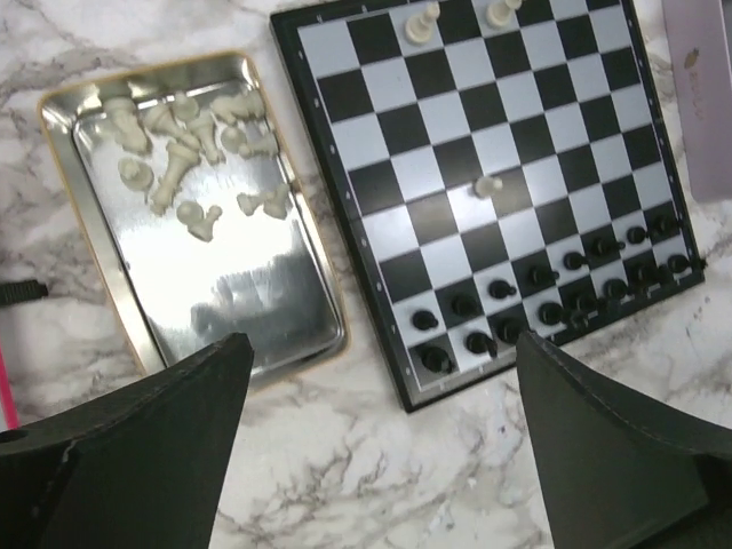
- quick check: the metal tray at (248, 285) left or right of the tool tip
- Left
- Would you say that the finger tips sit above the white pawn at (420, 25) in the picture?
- No
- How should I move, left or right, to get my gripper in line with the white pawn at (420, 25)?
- Right
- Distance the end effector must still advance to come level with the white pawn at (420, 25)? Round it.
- 27cm
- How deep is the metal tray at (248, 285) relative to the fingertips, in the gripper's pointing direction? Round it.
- 13cm
